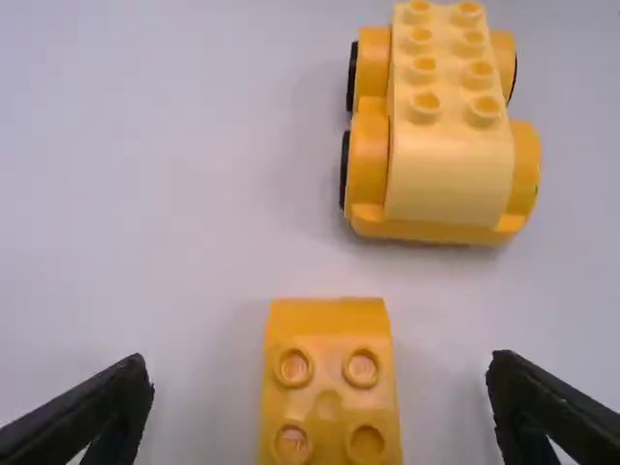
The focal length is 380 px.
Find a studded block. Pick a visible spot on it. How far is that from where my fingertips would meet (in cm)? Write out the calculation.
Where the fingertips would meet: at (320, 373), depth ≈ 9.5 cm
Studded block: at (329, 388), depth ≈ 8.7 cm
Ahead = object depth − fingertip depth = 8.7 − 9.5 = -0.8 cm
Right of the fingertips ≈ 0.2 cm
Down from the fingertips ≈ 0.1 cm
Total distance = √(ahead² + right² + down²) = √((-0.8)² + 0.2² + 0.1²) = 0.8 cm
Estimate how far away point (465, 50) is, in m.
0.118
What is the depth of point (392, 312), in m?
0.120
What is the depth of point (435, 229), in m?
0.114
